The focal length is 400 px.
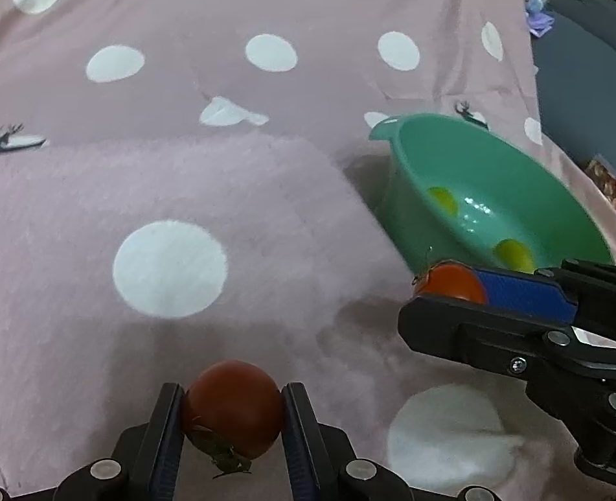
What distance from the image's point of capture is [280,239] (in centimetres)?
24.9

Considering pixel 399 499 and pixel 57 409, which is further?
pixel 57 409

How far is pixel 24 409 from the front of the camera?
0.138 meters

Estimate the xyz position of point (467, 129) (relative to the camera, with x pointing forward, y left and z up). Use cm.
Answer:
(32.6, -14.5, 10.8)

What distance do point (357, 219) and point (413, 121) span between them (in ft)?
0.328

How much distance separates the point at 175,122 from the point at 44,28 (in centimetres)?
25.7

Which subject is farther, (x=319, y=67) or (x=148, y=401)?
(x=319, y=67)

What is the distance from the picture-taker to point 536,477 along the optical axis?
5.91 inches

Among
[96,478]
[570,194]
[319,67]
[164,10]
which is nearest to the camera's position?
[96,478]

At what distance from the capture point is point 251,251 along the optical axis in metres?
0.242

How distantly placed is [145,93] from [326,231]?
0.259 meters

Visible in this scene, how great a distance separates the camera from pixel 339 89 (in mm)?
481

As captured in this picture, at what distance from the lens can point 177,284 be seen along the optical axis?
215 mm

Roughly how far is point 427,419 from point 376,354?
0.145 ft

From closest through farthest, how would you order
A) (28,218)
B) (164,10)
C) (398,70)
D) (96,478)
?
(96,478), (28,218), (164,10), (398,70)

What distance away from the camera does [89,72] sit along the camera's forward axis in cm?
37.1

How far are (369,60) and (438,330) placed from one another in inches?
20.29

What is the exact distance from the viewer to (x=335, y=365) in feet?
0.660

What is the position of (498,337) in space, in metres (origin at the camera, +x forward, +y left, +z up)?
(0.098, -0.053, -0.022)

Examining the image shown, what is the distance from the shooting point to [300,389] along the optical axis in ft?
0.362

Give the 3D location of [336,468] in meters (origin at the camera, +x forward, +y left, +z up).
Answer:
(0.079, -0.008, -0.048)

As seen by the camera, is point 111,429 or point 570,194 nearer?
point 111,429
